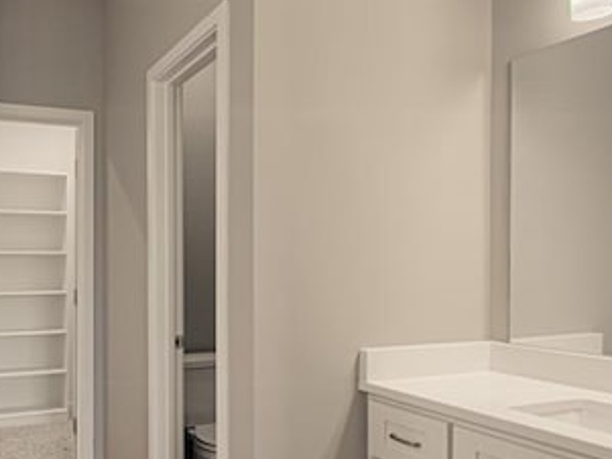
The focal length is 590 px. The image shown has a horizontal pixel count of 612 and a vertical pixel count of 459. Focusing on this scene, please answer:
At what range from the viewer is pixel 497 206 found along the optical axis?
7.44ft

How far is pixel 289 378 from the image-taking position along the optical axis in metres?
1.76

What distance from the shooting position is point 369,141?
6.54 feet

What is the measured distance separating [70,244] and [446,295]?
3487mm

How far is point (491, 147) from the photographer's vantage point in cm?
230

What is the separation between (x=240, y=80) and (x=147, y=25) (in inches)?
40.6

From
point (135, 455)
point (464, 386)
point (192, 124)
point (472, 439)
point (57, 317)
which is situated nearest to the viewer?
point (472, 439)

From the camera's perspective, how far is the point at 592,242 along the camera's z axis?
81.6 inches

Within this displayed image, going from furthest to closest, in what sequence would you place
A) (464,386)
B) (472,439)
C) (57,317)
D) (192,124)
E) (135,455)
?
(57,317)
(192,124)
(135,455)
(464,386)
(472,439)

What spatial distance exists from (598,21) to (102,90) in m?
2.28

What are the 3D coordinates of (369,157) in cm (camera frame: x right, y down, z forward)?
(18, -22, 199)

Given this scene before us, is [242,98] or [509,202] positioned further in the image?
[509,202]

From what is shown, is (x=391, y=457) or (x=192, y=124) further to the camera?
(x=192, y=124)

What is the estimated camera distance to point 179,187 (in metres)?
2.53

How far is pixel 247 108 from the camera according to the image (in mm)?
1792

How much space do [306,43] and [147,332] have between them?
139 cm

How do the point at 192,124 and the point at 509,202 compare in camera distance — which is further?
the point at 192,124

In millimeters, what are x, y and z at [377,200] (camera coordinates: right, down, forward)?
(207, -86, 1996)

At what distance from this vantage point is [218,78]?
1.95 m

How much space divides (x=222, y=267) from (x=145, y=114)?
1.06 meters

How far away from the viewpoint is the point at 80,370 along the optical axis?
2984mm

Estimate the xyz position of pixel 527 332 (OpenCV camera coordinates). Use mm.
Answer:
(709, 352, 2146)

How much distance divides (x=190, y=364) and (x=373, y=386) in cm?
147
